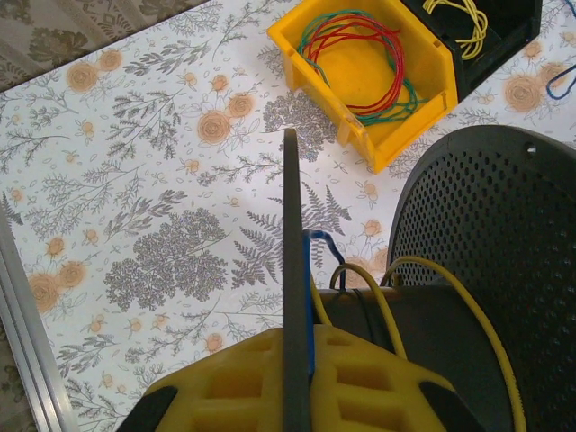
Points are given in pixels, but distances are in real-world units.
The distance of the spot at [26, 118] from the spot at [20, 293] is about 215 millimetres.
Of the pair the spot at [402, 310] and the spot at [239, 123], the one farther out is the spot at [239, 123].
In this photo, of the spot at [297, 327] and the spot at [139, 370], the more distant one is the spot at [139, 370].
